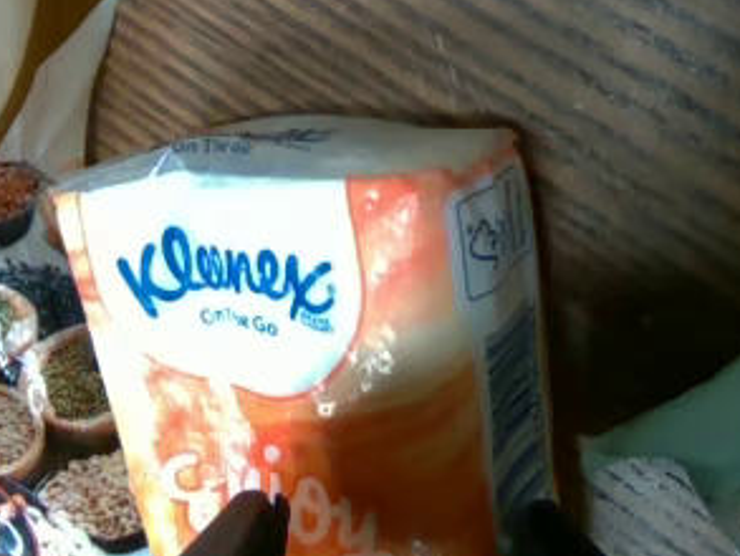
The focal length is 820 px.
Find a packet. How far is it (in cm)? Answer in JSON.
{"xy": [301, 248], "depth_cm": 8.3}
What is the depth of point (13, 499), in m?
0.129
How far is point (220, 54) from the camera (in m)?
0.114
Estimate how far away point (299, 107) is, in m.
0.111
